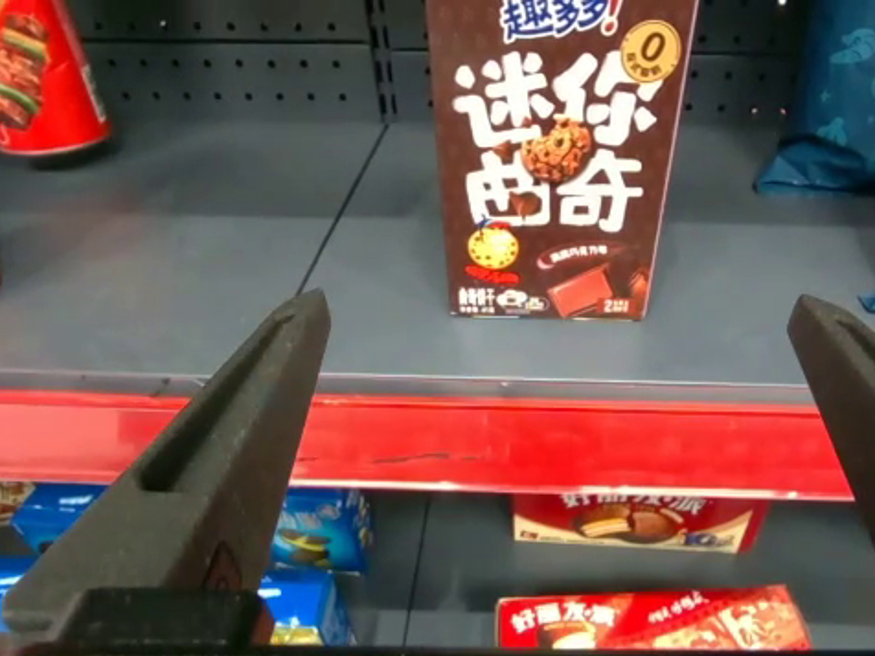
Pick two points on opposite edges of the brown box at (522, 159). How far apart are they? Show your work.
Physical size ≈ 9.6 cm
Endpoints: (438, 159), (670, 159)
Apparent size = 670 - 438 = 232 px
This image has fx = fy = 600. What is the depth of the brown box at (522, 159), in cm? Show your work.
Depth = focal length × physical size / apparent size = 600 × 9.6 / 232 = 24.8 cm
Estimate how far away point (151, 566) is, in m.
0.064
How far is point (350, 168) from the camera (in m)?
0.417
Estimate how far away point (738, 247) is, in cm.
34.1
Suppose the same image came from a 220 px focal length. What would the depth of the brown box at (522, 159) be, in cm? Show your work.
Depth = focal length × physical size / apparent size = 220 × 9.6 / 232 = 9.1 cm
